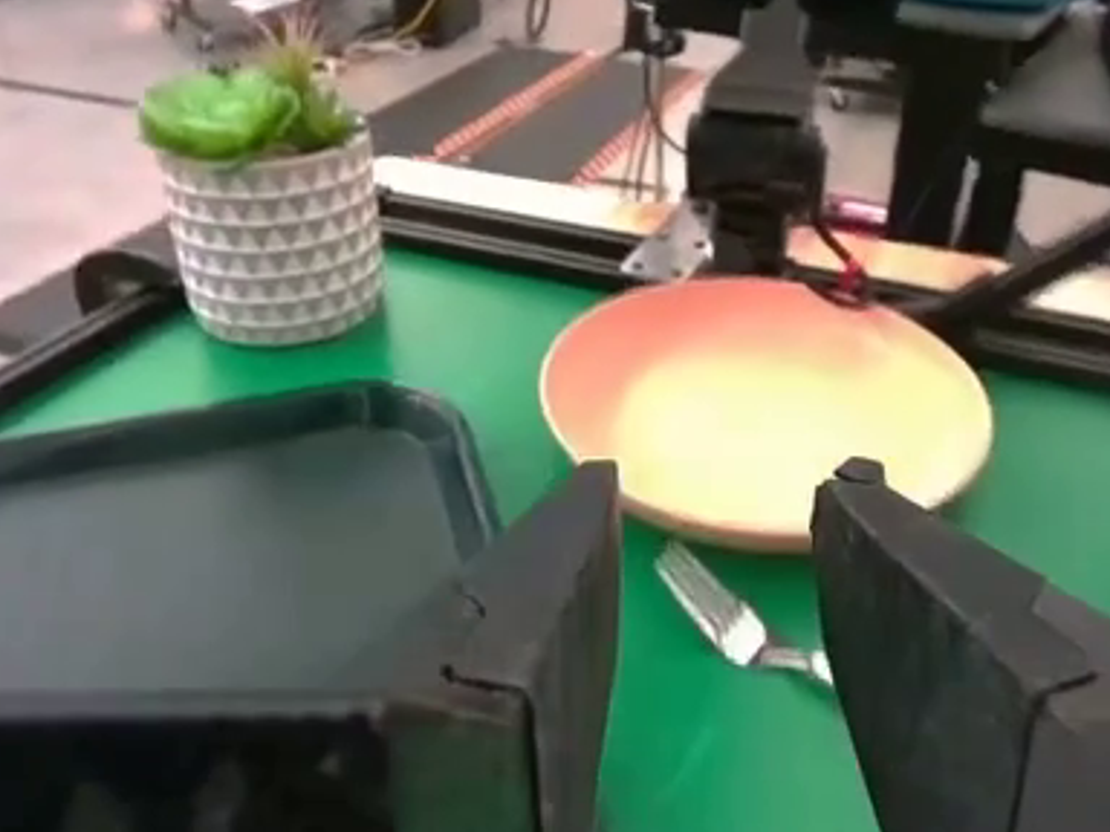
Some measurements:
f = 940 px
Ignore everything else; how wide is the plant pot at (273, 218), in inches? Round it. 5 inches or so.
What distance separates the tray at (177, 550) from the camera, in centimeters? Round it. The depth is 47 centimeters.
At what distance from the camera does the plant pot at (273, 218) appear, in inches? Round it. Maybe 23 inches.
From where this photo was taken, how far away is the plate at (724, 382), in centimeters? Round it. Maybe 61 centimeters.
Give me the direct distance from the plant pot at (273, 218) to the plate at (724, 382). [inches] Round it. Somewhere around 12 inches.
